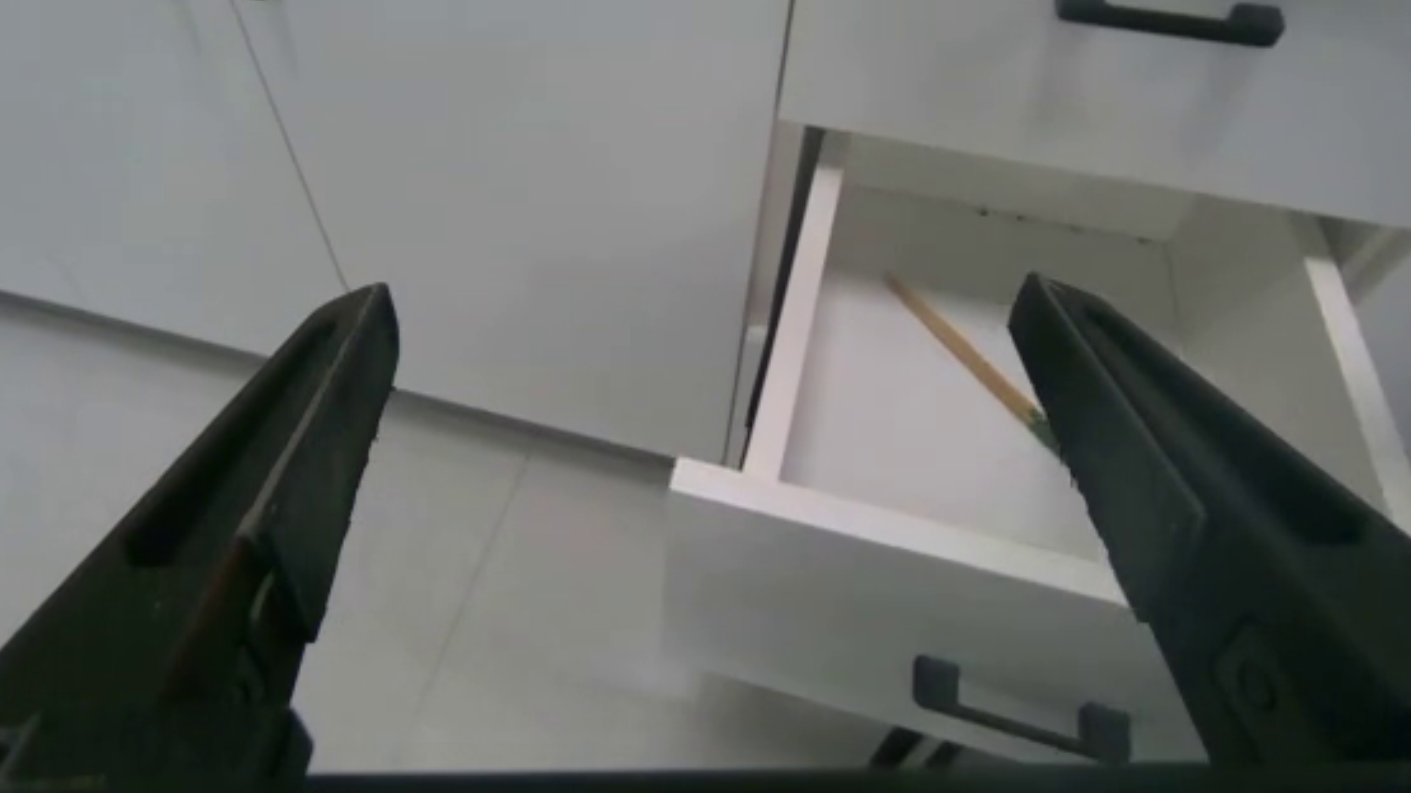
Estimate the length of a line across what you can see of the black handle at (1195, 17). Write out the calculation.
Actual span ≈ 10.7 cm
Opposite edges: (1055, 0), (1282, 29)
Span in pixels = sqrt((1282 - 1055)^2 + (29 - 0)^2) = 229 px
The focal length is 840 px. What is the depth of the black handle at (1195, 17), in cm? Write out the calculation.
Depth = focal length * actual span / span in pixels = 840 * 10.7 / 229 = 39.2 cm
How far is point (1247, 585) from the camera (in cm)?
8.0
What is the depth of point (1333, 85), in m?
0.427
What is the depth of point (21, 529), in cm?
96.1
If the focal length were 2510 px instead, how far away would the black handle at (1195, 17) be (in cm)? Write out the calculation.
Depth = focal length * actual span / span in pixels = 2510 * 10.7 / 229 = 117.3 cm
